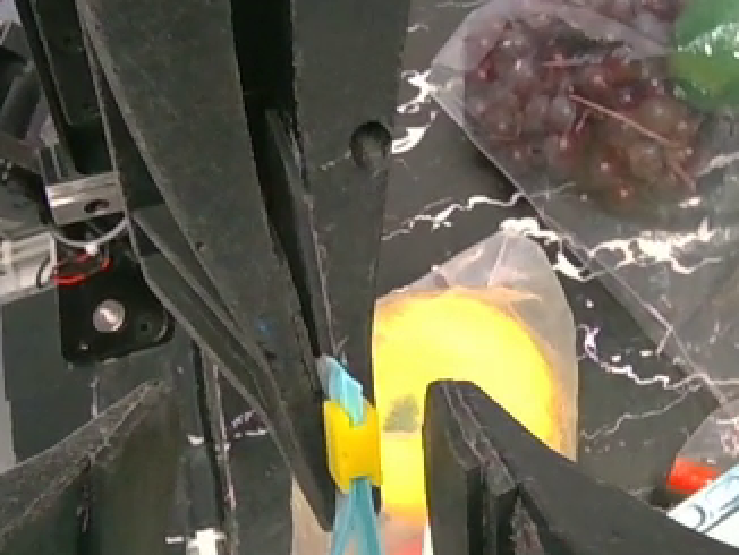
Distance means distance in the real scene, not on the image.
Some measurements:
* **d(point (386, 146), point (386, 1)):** 3 centimetres
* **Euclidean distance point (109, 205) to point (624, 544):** 16 centimetres
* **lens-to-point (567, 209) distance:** 48 centimetres
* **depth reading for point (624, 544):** 8 centimetres
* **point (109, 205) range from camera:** 21 centimetres
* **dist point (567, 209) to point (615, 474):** 14 centimetres
